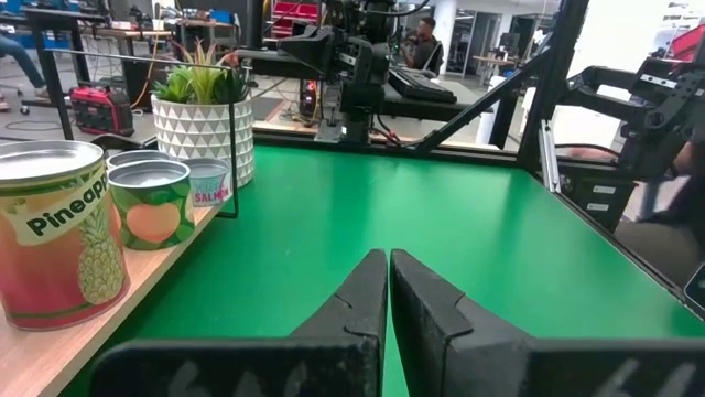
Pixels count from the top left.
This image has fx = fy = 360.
Estimate the real-world distance between the spot at (597, 317) and the spot at (73, 34).
Options: 1609.7 cm | 494.0 cm | 732.4 cm | 1085.8 cm
=> 494.0 cm
Estimate the real-world distance between the spot at (105, 38) and the spot at (340, 95).
Options: 126.0 cm | 239.3 cm | 862.9 cm | 454.4 cm
=> 454.4 cm
Estimate the real-world distance between the spot at (42, 135) and the spot at (54, 379).
Options: 384.5 cm | 712.7 cm | 207.5 cm | 1320.7 cm
=> 384.5 cm
40 cm — is the spot at (340, 95) closer than that to the camera?
Options: No | Yes
=> No
What's the depth of the spot at (597, 317) in this frame?
Options: 34.4 cm | 62.4 cm | 113.0 cm | 19.0 cm
=> 34.4 cm
Camera distance of the spot at (73, 34)?
Options: 366.1 cm | 226.6 cm
=> 366.1 cm
The spot at (54, 379) and the spot at (42, 135): which of them is farther from the lens?
Options: the spot at (42, 135) | the spot at (54, 379)
=> the spot at (42, 135)
